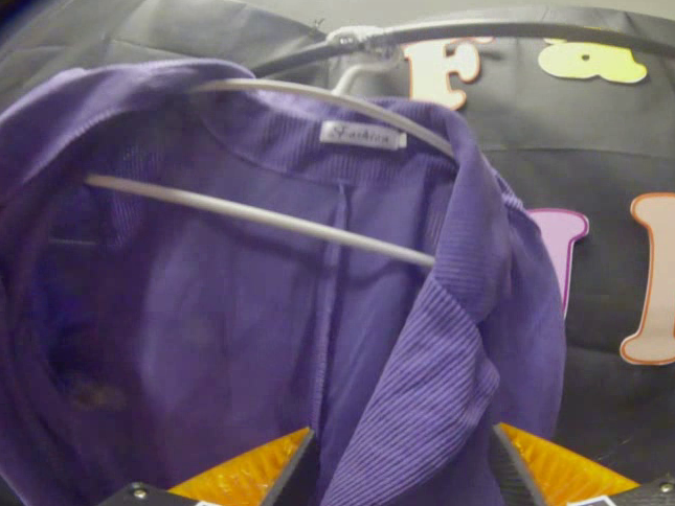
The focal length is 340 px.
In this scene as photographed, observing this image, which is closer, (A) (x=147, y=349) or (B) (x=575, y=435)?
(A) (x=147, y=349)

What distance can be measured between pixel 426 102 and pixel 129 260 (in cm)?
21.3

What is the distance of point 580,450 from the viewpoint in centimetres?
35.1

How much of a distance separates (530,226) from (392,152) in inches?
4.63

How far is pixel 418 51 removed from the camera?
752mm

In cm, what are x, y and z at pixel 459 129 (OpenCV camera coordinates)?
(7.4, -9.3, 19.2)

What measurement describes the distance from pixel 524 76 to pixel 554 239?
43.4cm

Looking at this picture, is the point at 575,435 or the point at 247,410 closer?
the point at 247,410

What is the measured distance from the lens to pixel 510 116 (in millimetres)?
547

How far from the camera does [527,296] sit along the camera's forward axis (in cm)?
20.7

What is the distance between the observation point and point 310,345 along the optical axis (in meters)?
0.174

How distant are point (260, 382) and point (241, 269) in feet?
0.222

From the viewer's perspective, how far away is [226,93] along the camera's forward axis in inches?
7.06

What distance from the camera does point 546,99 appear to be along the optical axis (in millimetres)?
504

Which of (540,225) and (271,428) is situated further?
(540,225)

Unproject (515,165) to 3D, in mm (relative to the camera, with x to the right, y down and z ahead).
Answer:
(307, -189, 519)

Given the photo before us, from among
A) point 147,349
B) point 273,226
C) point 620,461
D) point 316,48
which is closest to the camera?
point 147,349

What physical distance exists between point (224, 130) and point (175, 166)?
0.127ft

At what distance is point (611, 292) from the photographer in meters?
0.375

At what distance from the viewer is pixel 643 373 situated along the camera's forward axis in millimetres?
315

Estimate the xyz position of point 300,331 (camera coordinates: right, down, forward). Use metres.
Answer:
(-0.021, 0.047, 0.174)

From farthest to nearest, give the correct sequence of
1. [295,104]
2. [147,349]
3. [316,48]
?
[316,48], [295,104], [147,349]

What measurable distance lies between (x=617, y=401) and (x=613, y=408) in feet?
0.047
